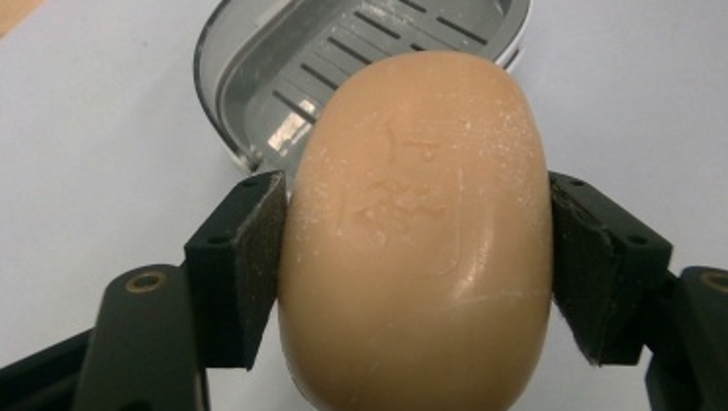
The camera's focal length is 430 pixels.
distance from camera to pixel [638, 378] = 0.174m
depth at the grey slotted soap dish at [359, 44] = 0.166m
estimated 3D distance, pixel [343, 32] to the grey slotted soap dish at [359, 44] = 0.008m
pixel [243, 310] distance from viewpoint = 0.077m
pixel [343, 32] depth from viewpoint = 0.168m
dist pixel [243, 310] to pixel [87, 63] = 0.194m
which farther pixel [727, 14] vs pixel [441, 259] = pixel [727, 14]
range to pixel [87, 63] = 0.210m
